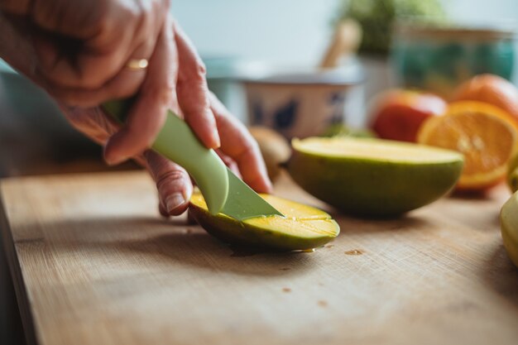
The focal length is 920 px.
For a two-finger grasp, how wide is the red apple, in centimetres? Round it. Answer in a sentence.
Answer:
My estimate is 8 cm.
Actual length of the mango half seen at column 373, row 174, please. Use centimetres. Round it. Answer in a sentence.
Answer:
I'd put the mango half seen at column 373, row 174 at 13 cm.
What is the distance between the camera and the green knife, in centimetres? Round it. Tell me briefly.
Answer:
About 60 cm.
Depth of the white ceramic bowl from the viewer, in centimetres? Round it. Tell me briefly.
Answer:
Close to 94 cm.
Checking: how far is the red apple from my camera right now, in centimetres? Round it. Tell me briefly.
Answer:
About 92 cm from the camera.
